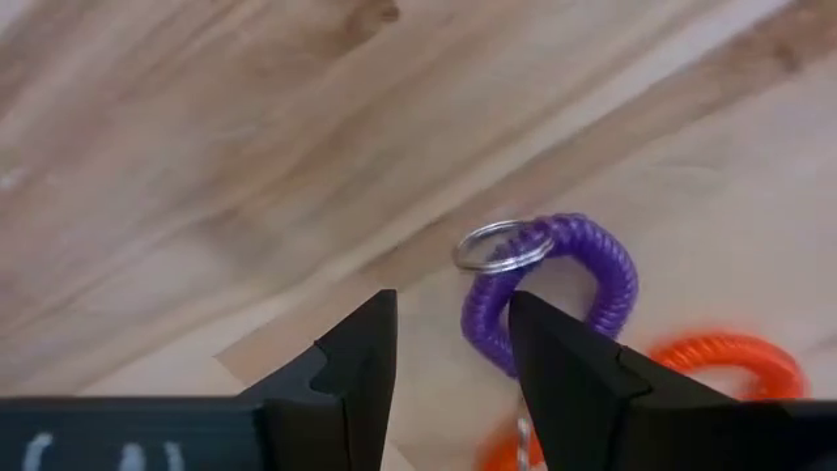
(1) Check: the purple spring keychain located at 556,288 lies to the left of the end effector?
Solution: nope
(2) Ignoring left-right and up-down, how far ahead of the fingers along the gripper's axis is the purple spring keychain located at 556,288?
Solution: about 1.9 centimeters
